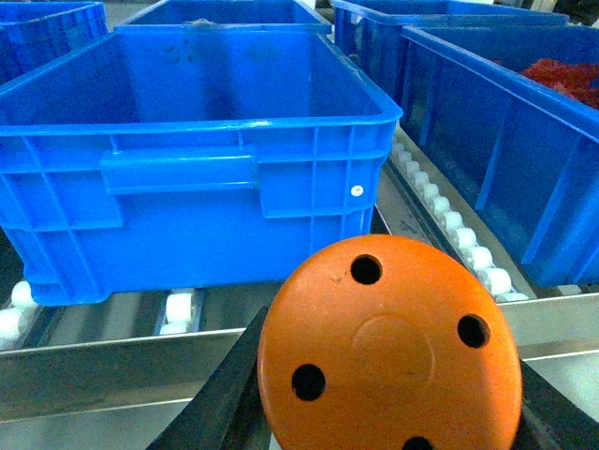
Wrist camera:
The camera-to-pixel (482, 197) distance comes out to 44 centimeters.
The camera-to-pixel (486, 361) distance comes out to 6 centimeters.
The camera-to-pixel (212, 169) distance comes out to 26 centimeters.
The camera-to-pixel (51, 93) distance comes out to 37 centimeters.
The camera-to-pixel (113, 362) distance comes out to 30 centimeters.
